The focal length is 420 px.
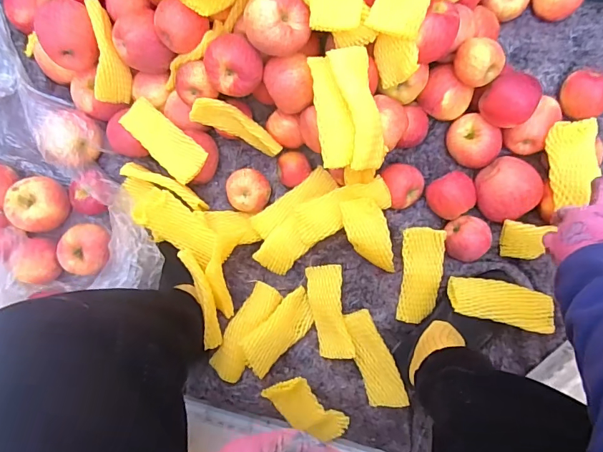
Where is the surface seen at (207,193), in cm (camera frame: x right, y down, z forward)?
(-16.4, -5.6, 72.0)

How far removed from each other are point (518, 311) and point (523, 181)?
0.617ft

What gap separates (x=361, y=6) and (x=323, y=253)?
14.13 inches

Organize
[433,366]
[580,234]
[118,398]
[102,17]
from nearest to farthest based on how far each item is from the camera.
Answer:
[118,398] → [580,234] → [433,366] → [102,17]

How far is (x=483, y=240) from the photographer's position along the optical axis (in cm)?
62.1

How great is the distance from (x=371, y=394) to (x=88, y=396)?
44.0 cm

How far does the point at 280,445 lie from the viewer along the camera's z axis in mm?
328

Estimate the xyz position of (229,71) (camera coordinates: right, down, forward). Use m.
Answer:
(-0.100, -0.213, 0.571)

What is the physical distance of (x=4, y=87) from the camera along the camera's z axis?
677mm

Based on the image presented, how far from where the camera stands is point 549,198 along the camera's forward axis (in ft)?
1.972

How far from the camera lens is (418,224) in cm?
67.3

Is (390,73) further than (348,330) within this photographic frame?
No

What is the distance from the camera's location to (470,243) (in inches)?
24.46

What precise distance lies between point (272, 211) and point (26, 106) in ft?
1.362

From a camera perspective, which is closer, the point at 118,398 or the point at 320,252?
the point at 118,398

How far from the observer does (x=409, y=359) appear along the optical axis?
0.650 m

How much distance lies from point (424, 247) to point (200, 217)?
0.343 meters

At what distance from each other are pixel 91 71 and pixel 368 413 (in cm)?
70.7

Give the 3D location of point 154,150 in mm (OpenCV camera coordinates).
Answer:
(-229, -118, 646)

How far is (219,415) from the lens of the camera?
27.08 inches

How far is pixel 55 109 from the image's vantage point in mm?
659

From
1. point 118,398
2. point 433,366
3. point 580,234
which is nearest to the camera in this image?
point 118,398

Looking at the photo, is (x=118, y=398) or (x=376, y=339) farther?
(x=376, y=339)
